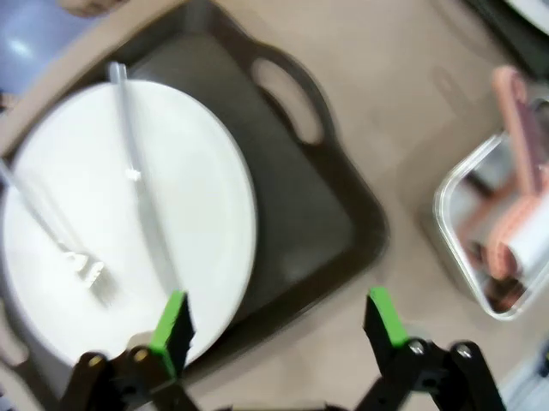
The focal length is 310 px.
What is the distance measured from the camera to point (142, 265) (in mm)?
236

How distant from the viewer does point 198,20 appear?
24.4 cm

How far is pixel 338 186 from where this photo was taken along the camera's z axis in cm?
24.0

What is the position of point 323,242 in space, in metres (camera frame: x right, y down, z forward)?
(0.039, 0.026, 0.243)

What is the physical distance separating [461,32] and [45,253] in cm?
48.1

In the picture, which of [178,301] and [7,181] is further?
[7,181]

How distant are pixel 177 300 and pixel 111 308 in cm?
15.3

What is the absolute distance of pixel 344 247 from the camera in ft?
0.792

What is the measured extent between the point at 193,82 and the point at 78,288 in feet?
0.695

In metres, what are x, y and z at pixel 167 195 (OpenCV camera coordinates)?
(-0.083, -0.011, 0.234)

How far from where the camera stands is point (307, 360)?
24.0 centimetres

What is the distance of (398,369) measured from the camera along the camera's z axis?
8.3 centimetres

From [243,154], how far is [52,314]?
0.232 meters

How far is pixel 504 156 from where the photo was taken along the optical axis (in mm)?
245

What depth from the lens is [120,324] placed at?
0.229 meters

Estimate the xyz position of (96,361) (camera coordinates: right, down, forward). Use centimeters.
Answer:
(-5.8, 5.0, 8.2)

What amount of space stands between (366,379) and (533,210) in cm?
20.8

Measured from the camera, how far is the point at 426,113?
0.819 feet

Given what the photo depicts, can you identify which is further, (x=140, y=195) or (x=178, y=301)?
(x=140, y=195)

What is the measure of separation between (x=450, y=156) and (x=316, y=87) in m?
0.135

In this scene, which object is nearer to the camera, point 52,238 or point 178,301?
point 178,301
